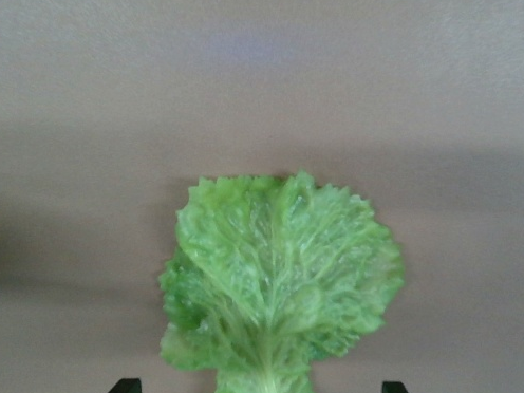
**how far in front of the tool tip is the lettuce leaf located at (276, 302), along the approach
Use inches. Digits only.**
1.2

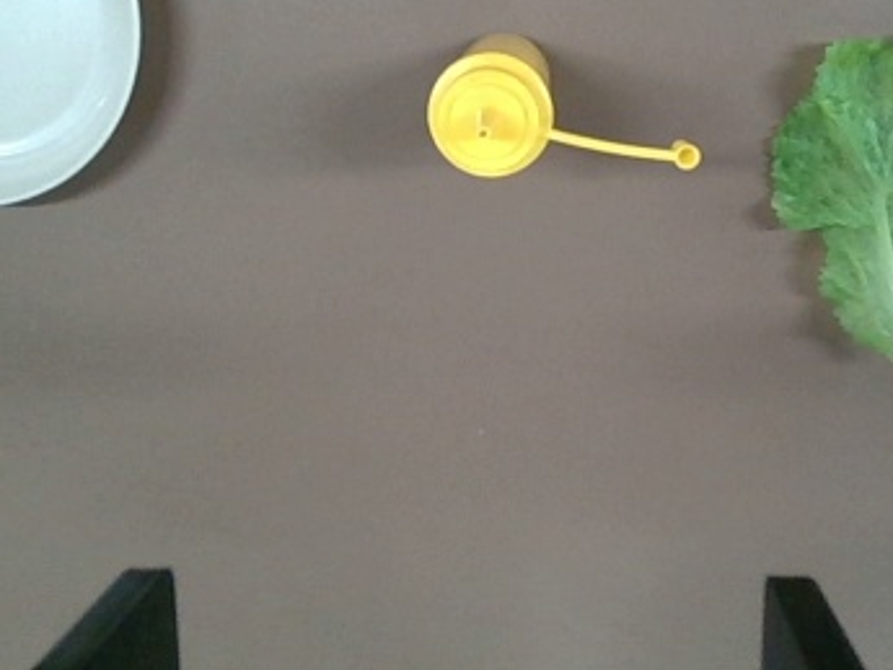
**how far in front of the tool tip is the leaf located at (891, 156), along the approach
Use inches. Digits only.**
13.6

